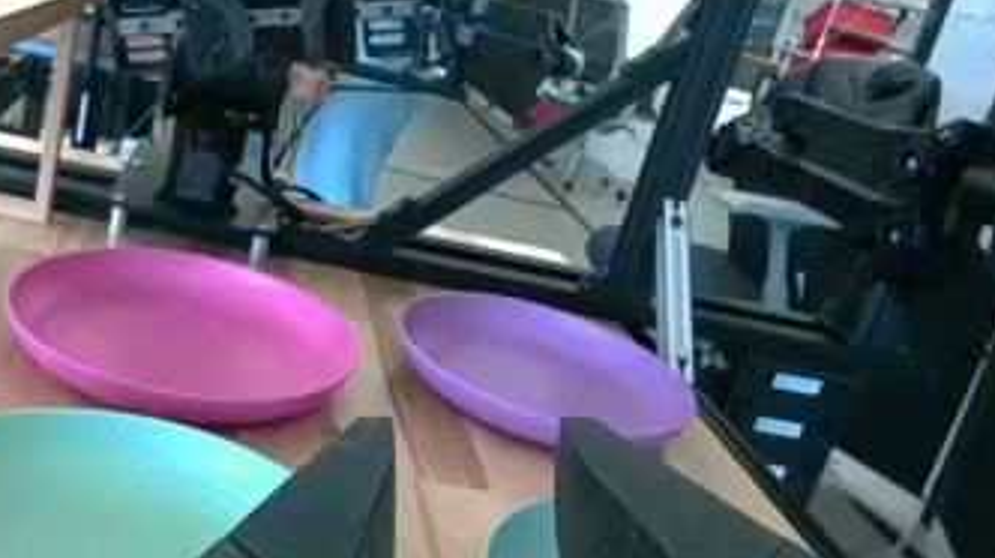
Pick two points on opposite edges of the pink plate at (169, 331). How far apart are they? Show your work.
Physical span ~ 19.3 cm
Opposite edges: (6, 301), (353, 370)
Span in pixels = sqrt((353 - 6)**2 + (370 - 301)**2) = 354 px
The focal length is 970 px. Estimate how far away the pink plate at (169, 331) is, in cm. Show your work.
Distance = focal length * physical span / span in pixels = 970 * 19.3 / 354 = 52.9 cm
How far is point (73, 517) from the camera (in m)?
0.391
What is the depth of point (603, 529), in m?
0.088
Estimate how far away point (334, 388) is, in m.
0.531
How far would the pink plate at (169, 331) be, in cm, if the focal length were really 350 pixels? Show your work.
Distance = focal length * physical span / span in pixels = 350 * 19.3 / 354 = 19.1 cm
